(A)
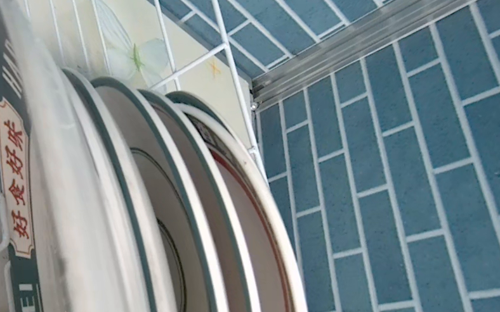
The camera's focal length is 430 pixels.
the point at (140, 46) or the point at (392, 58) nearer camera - The point at (140, 46)
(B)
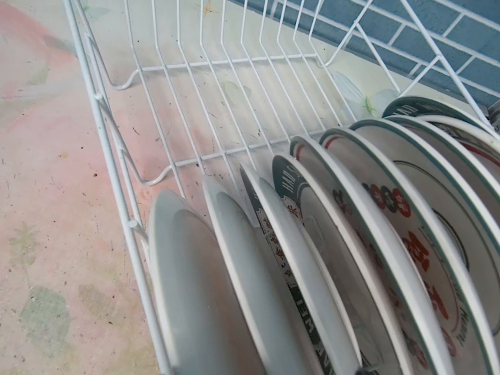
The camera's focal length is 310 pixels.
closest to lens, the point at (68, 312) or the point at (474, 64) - The point at (68, 312)
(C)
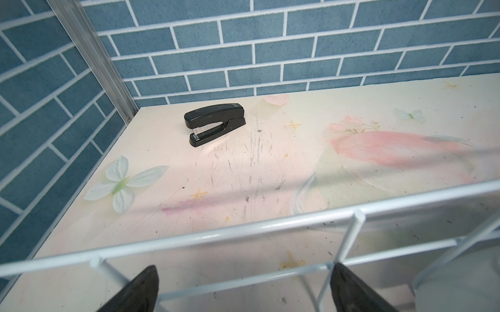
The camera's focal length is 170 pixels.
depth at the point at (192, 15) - 32.8 cm
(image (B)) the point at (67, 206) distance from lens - 27.3 cm
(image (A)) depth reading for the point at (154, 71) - 46.5 cm
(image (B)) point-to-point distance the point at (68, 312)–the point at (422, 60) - 57.5 cm
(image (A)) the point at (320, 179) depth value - 62.0 cm
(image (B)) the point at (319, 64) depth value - 44.6 cm
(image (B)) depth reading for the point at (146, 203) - 29.2 cm
